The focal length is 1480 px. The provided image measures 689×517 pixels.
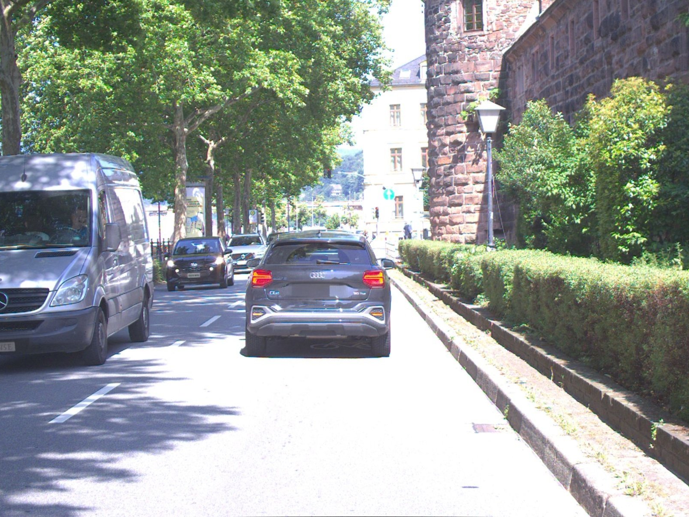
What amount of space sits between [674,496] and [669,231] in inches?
901

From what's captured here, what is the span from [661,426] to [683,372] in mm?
528

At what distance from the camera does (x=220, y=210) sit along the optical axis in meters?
78.6

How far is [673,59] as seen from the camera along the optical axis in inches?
1395

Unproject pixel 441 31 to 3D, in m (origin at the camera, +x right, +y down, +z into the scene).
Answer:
(4.31, -10.01, 65.39)

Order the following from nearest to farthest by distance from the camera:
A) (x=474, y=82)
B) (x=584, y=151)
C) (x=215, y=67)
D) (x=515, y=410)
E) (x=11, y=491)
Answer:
(x=11, y=491) → (x=515, y=410) → (x=584, y=151) → (x=215, y=67) → (x=474, y=82)

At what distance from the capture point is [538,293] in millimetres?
16669

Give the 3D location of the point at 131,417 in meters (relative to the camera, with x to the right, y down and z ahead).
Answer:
(-1.75, 1.30, 12.15)

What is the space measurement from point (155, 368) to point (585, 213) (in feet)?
71.9

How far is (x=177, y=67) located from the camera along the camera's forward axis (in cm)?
5886

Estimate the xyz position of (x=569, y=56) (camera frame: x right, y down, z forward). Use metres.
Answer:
(7.74, -6.93, 50.83)

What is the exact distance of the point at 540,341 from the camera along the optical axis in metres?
15.3

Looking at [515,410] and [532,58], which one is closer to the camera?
[515,410]

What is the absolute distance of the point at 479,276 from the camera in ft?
79.3

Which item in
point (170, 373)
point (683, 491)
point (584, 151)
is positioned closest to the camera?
point (683, 491)

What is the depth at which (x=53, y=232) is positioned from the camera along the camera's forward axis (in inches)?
739

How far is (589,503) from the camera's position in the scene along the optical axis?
320 inches

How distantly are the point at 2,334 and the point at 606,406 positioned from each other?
805 centimetres

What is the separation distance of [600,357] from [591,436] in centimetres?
329

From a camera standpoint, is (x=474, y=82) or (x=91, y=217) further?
(x=474, y=82)

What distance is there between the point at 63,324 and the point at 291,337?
2799 millimetres

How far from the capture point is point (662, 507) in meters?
7.33

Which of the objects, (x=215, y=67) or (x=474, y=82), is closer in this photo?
(x=215, y=67)
